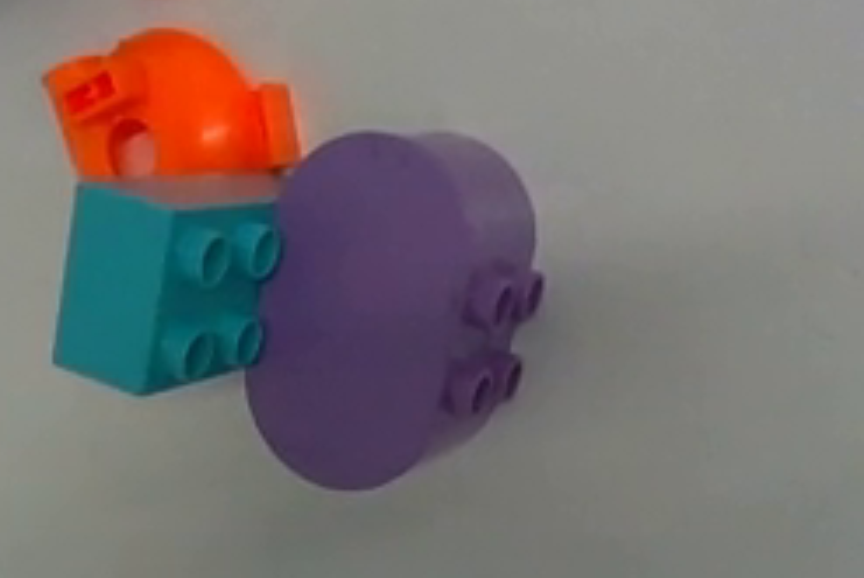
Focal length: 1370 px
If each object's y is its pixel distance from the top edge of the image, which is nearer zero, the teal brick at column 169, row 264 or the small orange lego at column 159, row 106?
the small orange lego
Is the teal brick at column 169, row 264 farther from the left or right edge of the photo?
right
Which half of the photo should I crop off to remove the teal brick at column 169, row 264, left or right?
left
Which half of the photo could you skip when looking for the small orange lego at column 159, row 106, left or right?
right
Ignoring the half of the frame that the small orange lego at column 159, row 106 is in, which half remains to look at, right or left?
right
